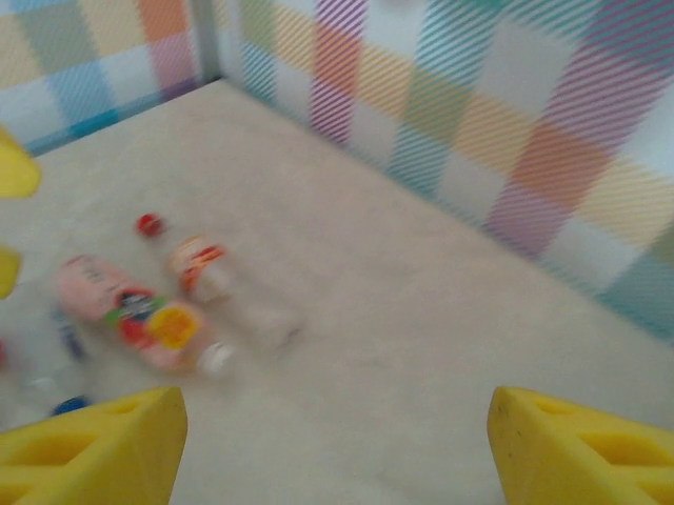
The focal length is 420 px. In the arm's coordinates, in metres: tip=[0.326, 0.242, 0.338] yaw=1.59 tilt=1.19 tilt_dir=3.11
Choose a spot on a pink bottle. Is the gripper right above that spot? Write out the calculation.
Pink bottle: pixel (132, 309)
Going straight down, the gripper lands: below the picture
Error right in the picture ≈ -0.168 m
Error up in the picture ≈ 0.186 m
Picture right, in the arm's axes = (cos(yaw), sin(yaw)) = (cos(1.59), sin(1.59)) = (-0.019, 1.000)
Picture up, in the arm's axes = (-sin(yaw), cos(yaw)) = (-1.000, -0.019)
Move = error right × picture right + error up × picture up = -0.168 × (-0.019, 1.000) + 0.186 × (-1.000, -0.019) = (-0.183, -0.172) m
Goal = tip + move = (0.326, 0.242) + (-0.183, -0.172) = (0.143, 0.070) m
Length of the move = √((-0.183)² + (-0.172)²) = 0.251 m
Lined up (within 0.02 m)? 0.251 ≥ 0.02, so no
